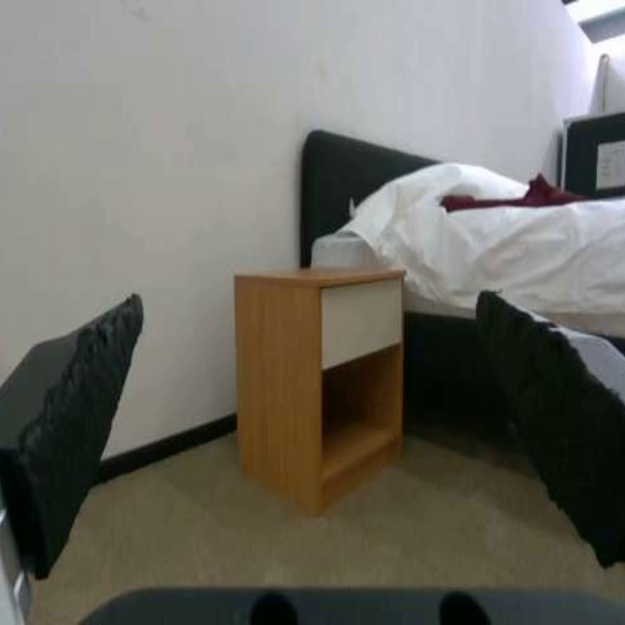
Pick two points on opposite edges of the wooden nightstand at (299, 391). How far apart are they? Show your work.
True size ≈ 47.8 cm
Opposite edges: (238, 391), (401, 391)
Size in the image = 401 - 238 = 163 px
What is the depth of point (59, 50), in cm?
102.9
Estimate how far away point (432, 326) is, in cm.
123.0
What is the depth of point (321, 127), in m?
1.67
